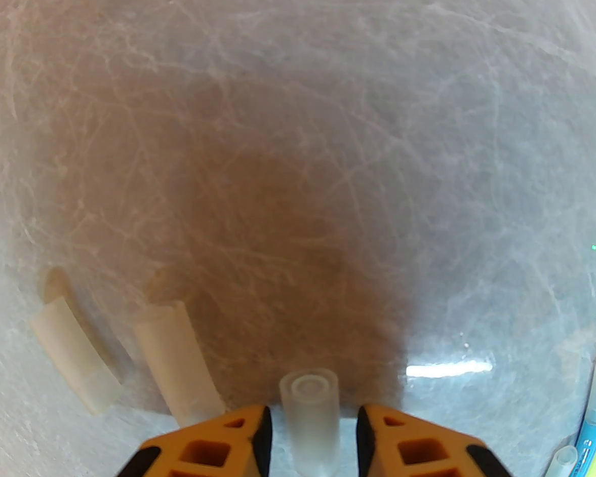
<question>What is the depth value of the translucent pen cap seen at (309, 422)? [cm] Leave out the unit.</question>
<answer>8.3</answer>
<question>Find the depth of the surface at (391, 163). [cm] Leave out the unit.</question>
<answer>7.7</answer>
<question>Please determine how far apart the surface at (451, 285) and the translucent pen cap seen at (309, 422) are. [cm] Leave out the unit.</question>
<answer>5.3</answer>
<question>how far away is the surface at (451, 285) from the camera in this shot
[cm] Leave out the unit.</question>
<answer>8.4</answer>
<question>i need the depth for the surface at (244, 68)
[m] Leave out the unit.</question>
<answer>0.072</answer>
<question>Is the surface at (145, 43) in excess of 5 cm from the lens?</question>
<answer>Yes</answer>
